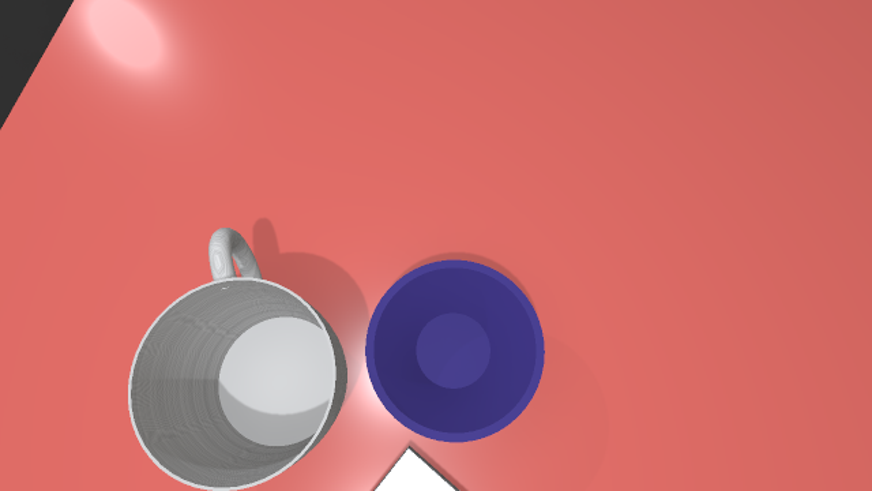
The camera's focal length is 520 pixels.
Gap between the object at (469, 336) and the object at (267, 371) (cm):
1.0 cm
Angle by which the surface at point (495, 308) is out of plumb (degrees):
40 deg
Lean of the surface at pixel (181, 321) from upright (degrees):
2 deg
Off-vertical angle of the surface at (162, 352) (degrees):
2 deg
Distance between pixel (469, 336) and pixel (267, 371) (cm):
11.2 cm
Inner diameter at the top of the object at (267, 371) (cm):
8.3 cm
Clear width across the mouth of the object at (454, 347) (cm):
8.2 cm
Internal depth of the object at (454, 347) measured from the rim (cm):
2.5 cm
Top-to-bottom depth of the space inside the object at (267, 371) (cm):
7.1 cm
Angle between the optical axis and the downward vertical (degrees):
15 deg
